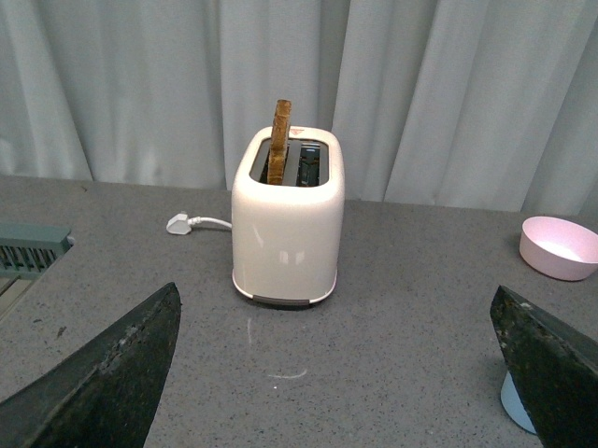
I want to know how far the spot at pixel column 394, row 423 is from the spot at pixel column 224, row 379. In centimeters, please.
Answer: 17 cm
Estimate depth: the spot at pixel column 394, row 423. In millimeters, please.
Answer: 353 mm
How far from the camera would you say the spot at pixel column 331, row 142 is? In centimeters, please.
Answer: 51 cm
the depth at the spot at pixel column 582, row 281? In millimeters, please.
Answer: 544 mm
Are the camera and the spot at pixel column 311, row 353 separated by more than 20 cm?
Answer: yes
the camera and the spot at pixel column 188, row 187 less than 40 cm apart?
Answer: no
